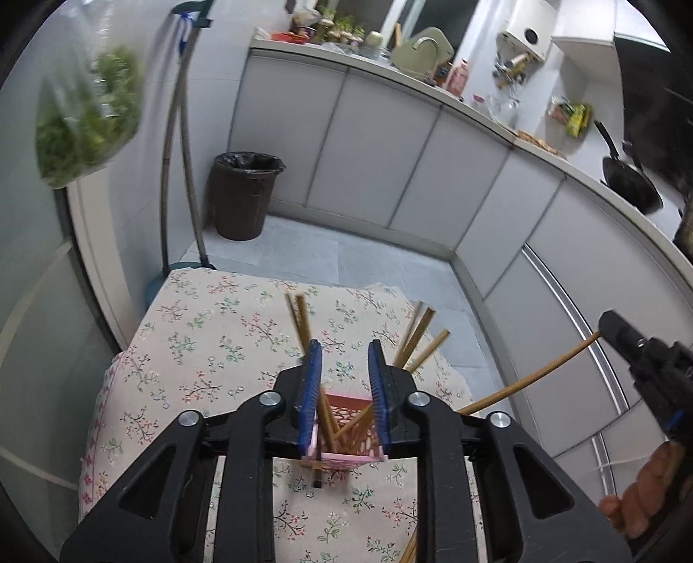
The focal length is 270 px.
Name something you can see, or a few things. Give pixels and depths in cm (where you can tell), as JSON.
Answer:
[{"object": "floral tablecloth", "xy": [208, 338], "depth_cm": 36.7}, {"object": "dark bin", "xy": [245, 195], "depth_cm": 86.8}, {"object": "mop", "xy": [184, 152], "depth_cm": 44.7}, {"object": "pink lattice holder", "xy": [347, 433], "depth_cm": 27.3}, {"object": "wok", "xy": [628, 178]}]

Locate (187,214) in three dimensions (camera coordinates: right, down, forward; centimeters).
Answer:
(-55.6, -23.9, 79.4)

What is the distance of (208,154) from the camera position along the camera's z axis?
79.3 cm

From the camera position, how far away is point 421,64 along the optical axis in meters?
1.02

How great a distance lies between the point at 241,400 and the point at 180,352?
121 mm

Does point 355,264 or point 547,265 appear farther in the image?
point 355,264

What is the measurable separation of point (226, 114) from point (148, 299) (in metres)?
0.73

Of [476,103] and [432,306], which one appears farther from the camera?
[476,103]

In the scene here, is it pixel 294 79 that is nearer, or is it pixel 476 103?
pixel 294 79

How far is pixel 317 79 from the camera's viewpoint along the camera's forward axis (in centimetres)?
80.4

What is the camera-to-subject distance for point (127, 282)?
48.5 centimetres

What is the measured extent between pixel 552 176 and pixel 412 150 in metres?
0.60

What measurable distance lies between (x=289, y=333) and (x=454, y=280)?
3.609ft

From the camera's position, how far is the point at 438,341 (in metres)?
0.27

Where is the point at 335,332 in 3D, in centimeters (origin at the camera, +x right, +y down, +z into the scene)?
(-1.9, 8.6, 45.8)

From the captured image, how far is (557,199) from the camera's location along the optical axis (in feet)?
2.35

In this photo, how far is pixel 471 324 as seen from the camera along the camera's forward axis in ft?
3.51

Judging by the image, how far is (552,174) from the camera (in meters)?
0.73
